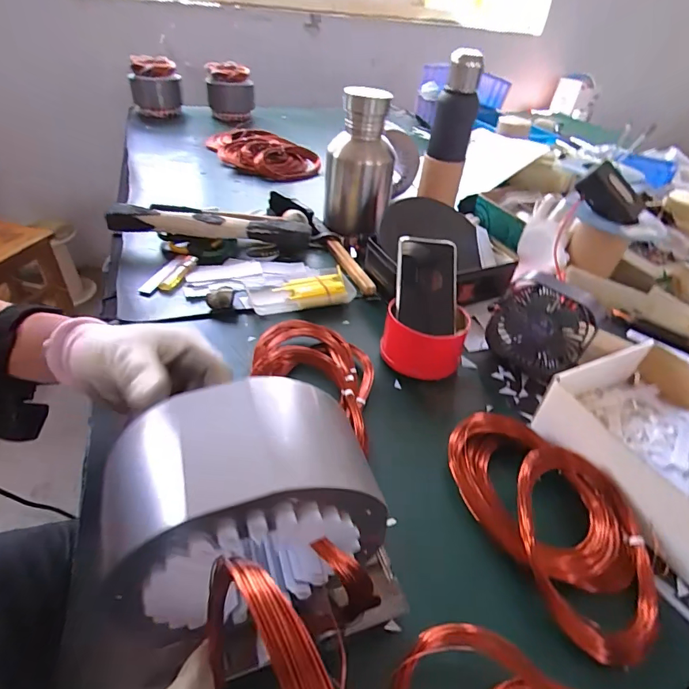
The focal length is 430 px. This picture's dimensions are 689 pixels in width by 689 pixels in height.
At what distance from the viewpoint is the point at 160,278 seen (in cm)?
65.5

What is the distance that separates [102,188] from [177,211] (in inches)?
46.24

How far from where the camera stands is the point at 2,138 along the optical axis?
5.029 feet

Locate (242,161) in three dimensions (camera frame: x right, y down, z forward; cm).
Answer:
(-25.1, -45.2, 106.4)

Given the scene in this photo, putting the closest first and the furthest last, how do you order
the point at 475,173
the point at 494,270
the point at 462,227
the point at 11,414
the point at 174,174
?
the point at 11,414, the point at 494,270, the point at 462,227, the point at 174,174, the point at 475,173

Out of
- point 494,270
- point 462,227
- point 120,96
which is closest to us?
point 494,270

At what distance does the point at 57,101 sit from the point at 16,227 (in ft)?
1.466

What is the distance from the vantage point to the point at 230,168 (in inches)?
41.76

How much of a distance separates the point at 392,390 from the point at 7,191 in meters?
1.895

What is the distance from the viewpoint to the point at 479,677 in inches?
11.93

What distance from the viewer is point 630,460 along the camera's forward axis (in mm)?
395

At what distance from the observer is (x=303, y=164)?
42.97 inches

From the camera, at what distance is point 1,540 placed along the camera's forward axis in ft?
1.602

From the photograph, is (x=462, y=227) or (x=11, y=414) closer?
(x=11, y=414)

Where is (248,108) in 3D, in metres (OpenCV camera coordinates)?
(-0.317, -0.776, 1.416)

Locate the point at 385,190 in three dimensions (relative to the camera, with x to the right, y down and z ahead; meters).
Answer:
(0.071, -0.263, 0.740)

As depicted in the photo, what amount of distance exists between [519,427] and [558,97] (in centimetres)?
221.9

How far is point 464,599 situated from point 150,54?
1.631 m

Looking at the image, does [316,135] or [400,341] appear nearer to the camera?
[400,341]

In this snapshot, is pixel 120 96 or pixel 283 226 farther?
pixel 120 96

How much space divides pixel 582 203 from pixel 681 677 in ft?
1.928

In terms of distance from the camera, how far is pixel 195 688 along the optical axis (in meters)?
0.166

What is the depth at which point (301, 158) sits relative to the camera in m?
1.085
